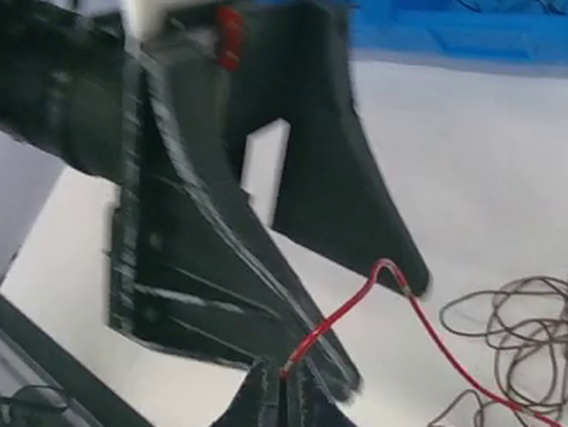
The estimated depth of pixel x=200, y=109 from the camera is 0.197 meters.
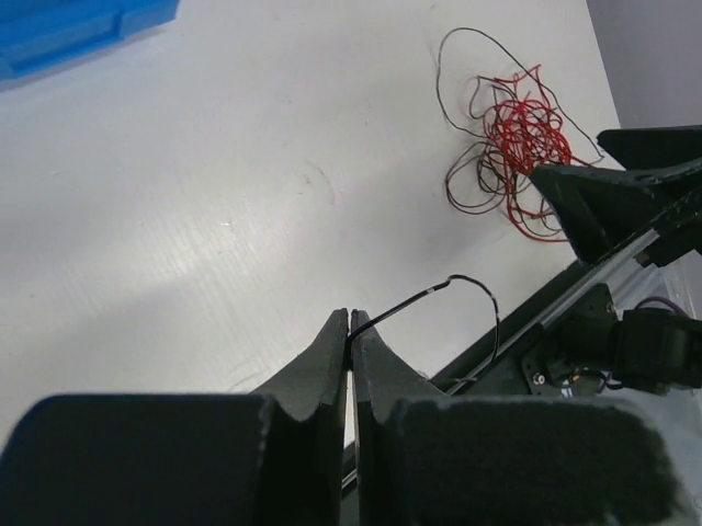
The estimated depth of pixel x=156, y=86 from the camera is 0.318 meters.
